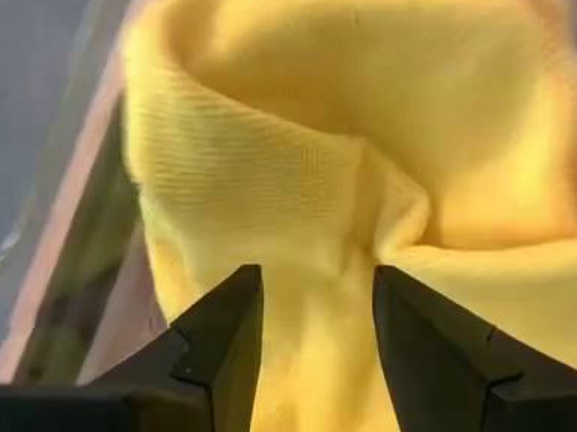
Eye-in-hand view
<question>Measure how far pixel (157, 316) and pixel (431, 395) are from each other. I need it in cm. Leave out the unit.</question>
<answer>15.6</answer>
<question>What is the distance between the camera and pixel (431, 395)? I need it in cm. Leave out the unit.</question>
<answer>7.6</answer>
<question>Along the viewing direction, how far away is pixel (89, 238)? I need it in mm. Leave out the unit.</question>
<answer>213</answer>
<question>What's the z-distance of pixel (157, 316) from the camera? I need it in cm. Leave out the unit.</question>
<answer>20.9</answer>
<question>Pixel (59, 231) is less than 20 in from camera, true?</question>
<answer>yes</answer>
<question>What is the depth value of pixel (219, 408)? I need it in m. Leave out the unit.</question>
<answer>0.061</answer>
